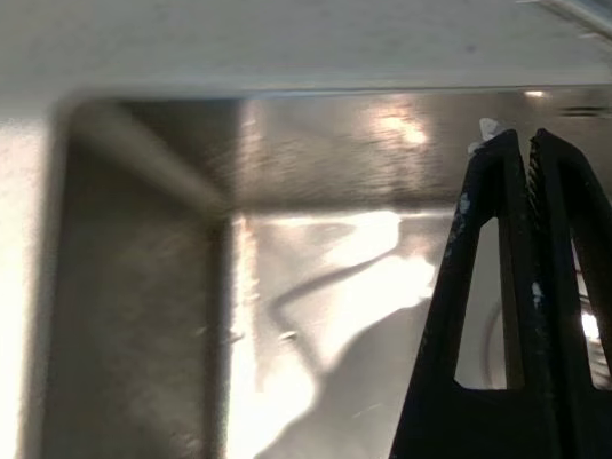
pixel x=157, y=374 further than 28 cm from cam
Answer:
Yes.
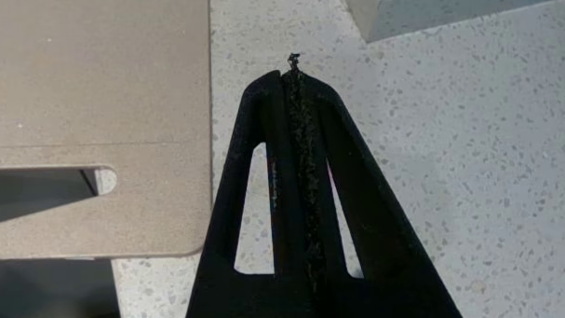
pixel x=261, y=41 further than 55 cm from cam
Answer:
No.
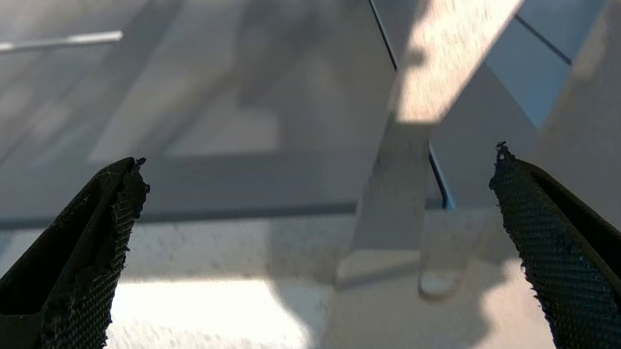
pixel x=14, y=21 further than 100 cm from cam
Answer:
No.
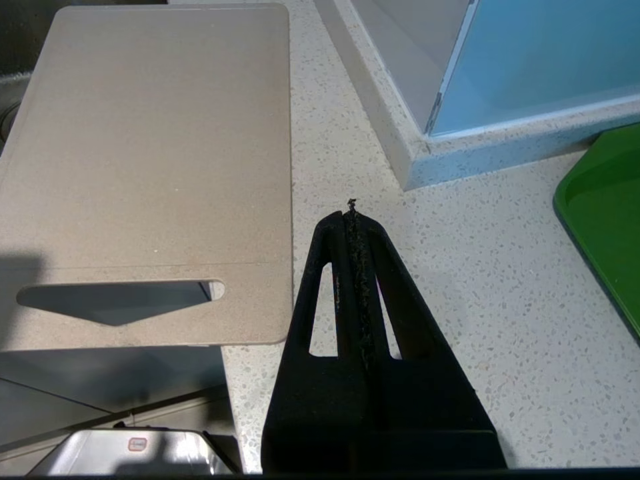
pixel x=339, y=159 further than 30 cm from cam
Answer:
Yes.
